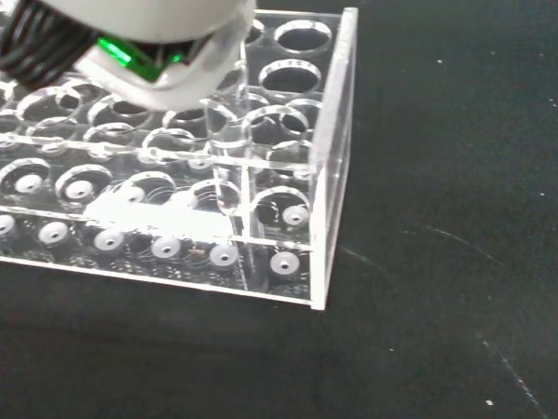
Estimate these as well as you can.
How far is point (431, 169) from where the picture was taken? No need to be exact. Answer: 25cm
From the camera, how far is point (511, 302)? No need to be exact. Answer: 20cm
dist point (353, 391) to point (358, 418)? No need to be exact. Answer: 1cm
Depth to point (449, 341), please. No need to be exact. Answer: 19cm
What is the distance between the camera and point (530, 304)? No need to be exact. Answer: 20cm
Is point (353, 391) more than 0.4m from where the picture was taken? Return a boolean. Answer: false
